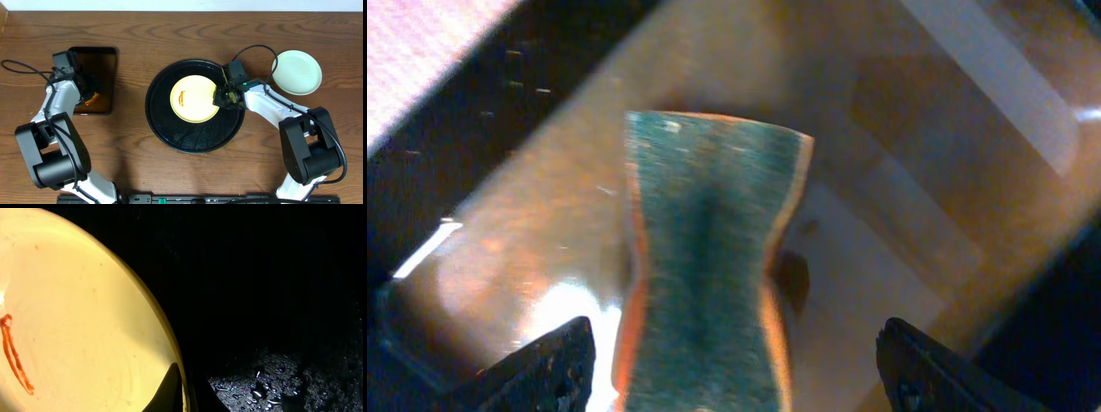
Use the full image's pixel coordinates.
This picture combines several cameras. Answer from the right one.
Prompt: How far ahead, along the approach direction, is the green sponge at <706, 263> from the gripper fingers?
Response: Approximately 0.014 m

